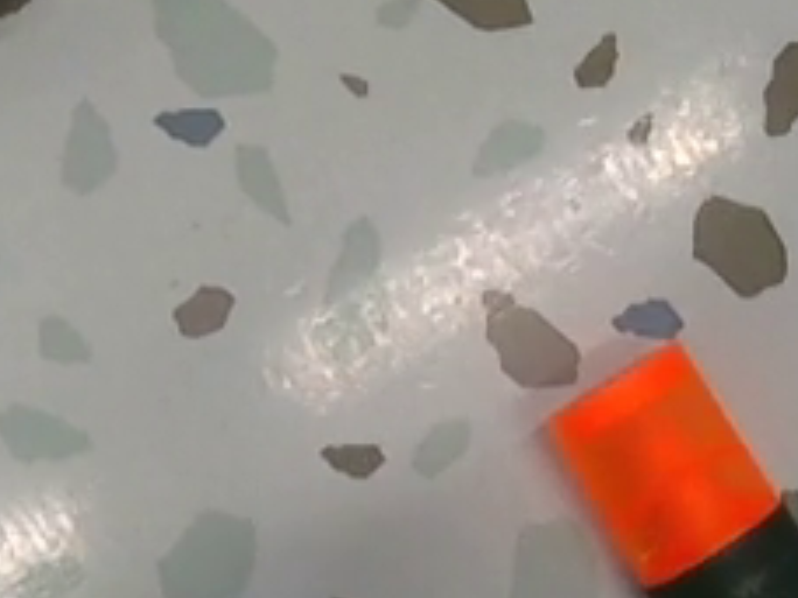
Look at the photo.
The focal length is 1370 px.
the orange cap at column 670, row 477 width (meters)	0.026
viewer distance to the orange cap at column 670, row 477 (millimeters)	220
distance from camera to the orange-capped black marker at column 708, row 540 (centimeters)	22.0
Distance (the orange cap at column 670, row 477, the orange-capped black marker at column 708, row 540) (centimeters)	1.2
